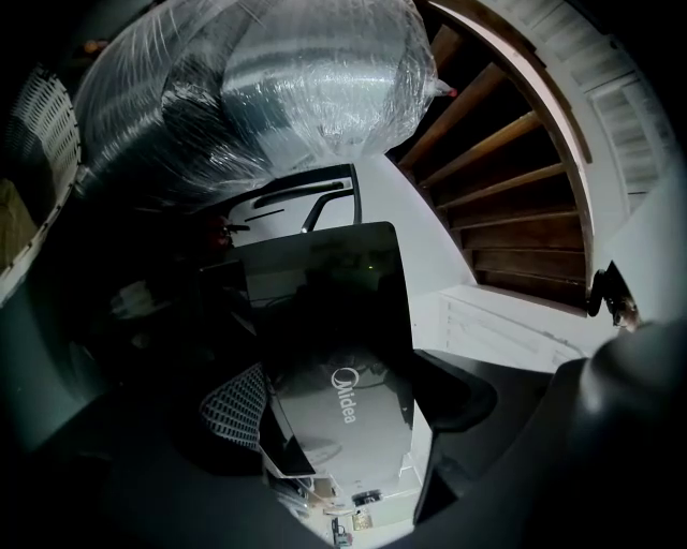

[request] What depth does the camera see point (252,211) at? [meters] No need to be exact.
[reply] 0.8 m
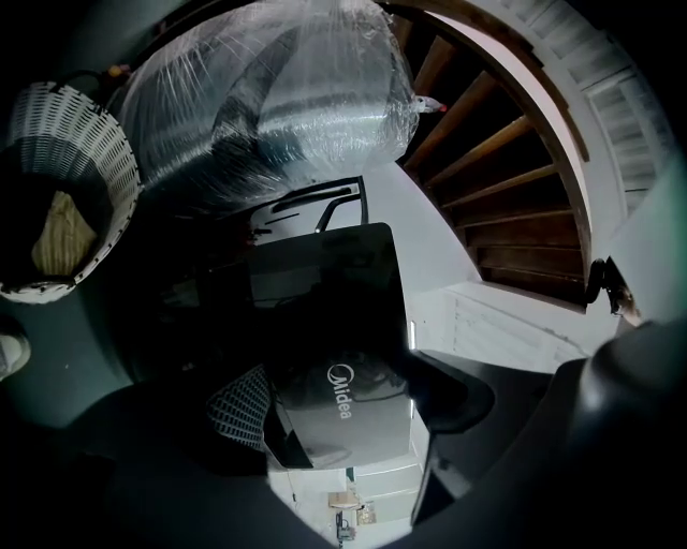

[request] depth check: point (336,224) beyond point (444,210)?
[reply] no
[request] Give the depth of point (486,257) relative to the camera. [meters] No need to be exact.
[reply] 1.4 m
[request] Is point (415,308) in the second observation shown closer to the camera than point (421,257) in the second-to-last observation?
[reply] no
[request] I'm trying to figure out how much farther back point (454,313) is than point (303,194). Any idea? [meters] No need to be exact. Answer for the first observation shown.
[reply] 1.3 m
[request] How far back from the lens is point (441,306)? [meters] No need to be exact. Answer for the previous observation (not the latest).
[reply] 2.3 m
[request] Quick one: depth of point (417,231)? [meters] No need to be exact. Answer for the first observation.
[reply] 1.5 m
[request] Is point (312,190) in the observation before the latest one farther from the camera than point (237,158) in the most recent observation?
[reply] yes
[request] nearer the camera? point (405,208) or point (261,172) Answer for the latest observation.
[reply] point (261,172)
